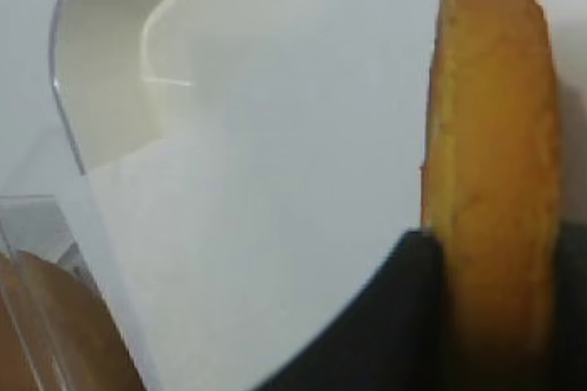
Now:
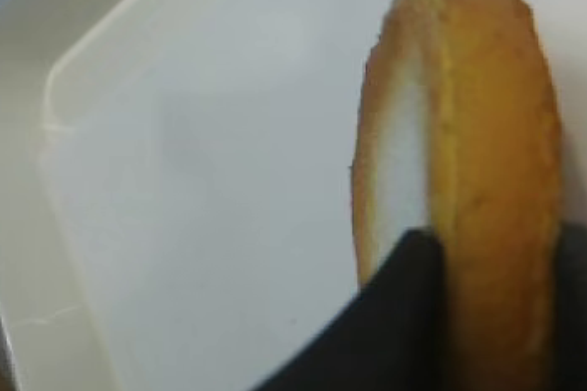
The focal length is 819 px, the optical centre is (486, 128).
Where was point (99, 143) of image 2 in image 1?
[199, 93]
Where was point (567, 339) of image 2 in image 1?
on the gripper
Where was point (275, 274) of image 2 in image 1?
[385, 214]
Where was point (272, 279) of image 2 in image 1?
[382, 220]
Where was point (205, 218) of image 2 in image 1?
[310, 163]
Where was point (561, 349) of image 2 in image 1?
on the gripper
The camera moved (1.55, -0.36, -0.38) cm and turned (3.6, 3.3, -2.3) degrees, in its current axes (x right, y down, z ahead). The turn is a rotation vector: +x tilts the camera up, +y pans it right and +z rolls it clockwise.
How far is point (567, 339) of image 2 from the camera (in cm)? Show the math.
Match in image 1: it moves with the camera, so can't triangulate
Depth: about 9.8 cm
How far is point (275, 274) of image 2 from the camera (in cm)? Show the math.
Match in image 1: (385, 214)
Lens distortion: small
With the camera's turn undone = (385, 214) rotated by (-3.6, -3.3, 2.3) degrees = (331, 262)
Parallax in x = 331 - 275 = 56 px
Pixels from centre = 331 - 486 = -155 px
Depth = (focal length * move right - pixels from centre * move ahead) / parallax = (819 * 1.55 - (-155) * (-0.38)) / 56 = (1269.45 - 58.9) / 56 = 1210.55 / 56 = 21.6 cm
